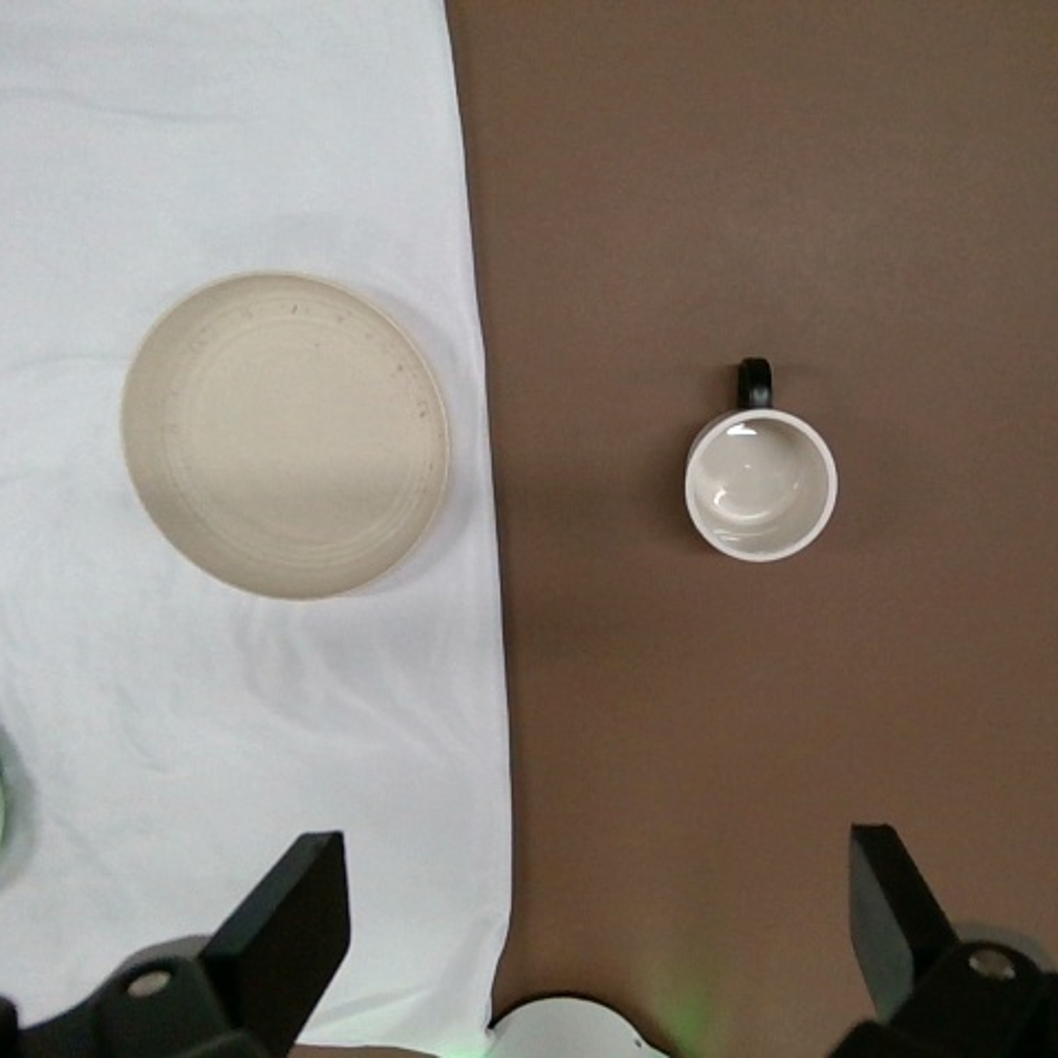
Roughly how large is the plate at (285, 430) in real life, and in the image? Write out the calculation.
Real span ≈ 22.3 cm
Edges: (124, 436), (448, 436)
Span in pixels = 448 - 124 = 324 px
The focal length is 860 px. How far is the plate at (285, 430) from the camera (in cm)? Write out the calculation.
Depth = focal length · real span / span in pixels = 860 · 22.3 / 324 = 59.2 cm
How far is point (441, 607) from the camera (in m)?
0.636
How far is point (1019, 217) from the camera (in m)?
0.580
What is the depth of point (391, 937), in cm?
69.4
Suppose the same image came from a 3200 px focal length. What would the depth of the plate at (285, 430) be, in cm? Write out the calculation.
Depth = focal length · real span / span in pixels = 3200 · 22.3 / 324 = 220.2 cm
